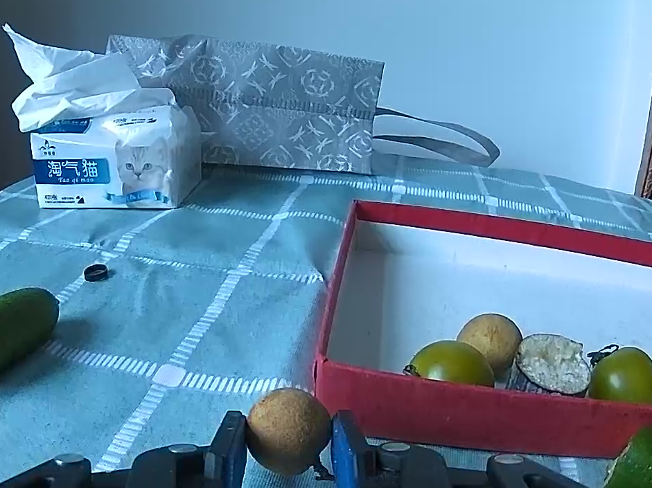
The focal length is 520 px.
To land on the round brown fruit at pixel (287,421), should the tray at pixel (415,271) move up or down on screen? down
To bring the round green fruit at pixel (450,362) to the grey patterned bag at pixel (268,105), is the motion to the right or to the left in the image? left
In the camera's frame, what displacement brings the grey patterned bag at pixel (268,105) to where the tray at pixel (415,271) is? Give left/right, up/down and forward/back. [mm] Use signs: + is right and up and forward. [+101, -176, -170]
